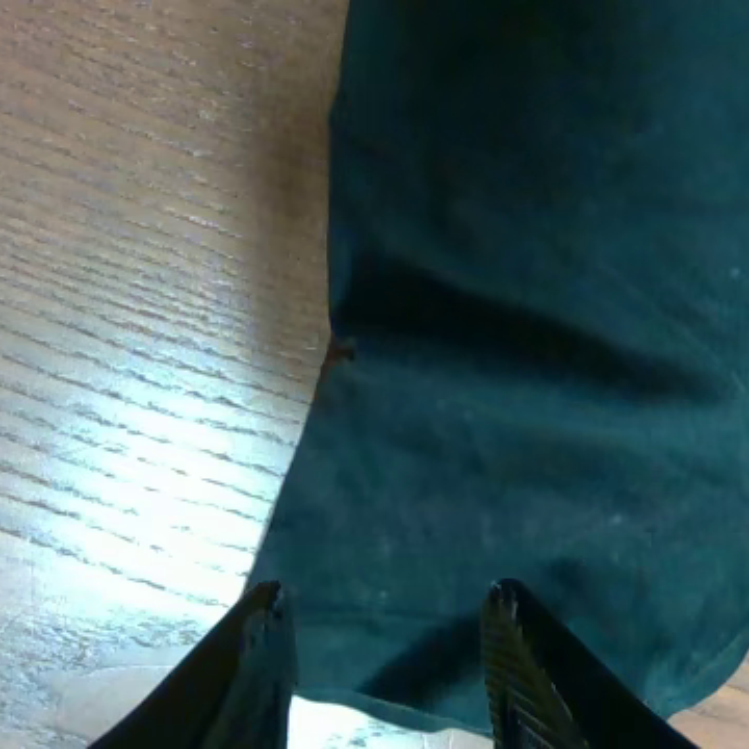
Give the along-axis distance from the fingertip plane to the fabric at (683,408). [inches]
~3.4 inches.
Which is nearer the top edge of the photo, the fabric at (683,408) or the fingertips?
The fabric at (683,408).
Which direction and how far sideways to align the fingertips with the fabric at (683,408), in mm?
78 millimeters to the right.
